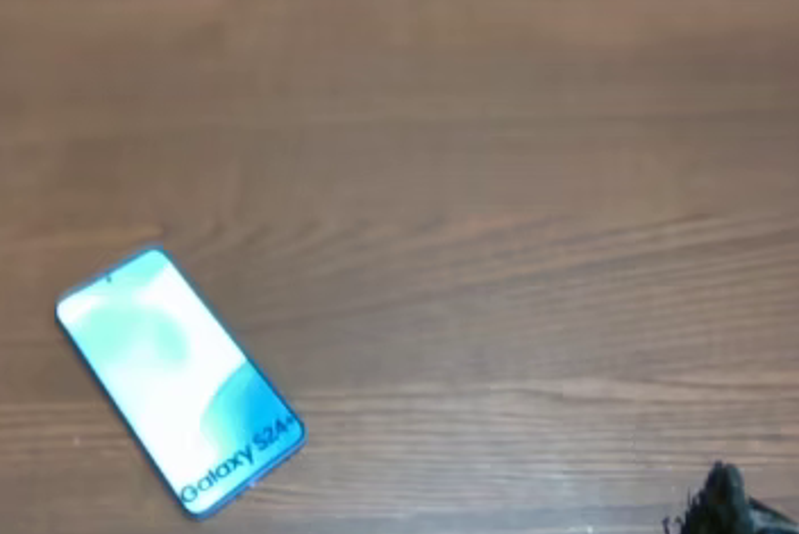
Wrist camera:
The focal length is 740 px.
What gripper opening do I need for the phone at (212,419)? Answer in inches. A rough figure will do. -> 3 inches
